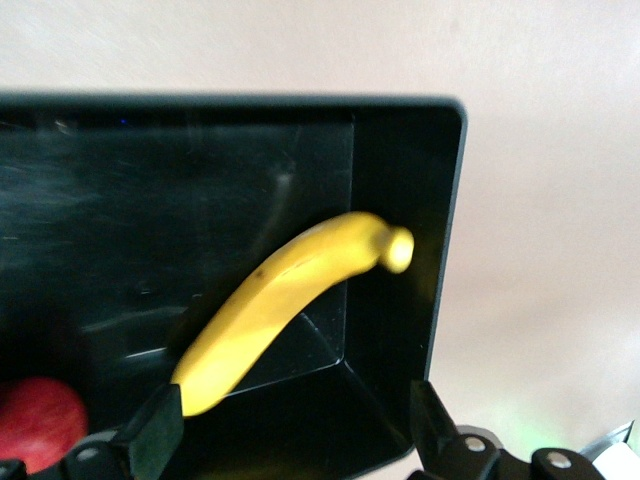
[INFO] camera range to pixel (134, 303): 25.2 centimeters
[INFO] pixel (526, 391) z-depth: 51.7 centimeters
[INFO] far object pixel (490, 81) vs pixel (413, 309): pixel (490, 81)
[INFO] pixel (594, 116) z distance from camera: 37.6 centimeters
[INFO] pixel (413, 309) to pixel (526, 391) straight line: 38.6 centimeters
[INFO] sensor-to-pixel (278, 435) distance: 28.0 centimeters
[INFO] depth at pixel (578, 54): 33.8 centimeters
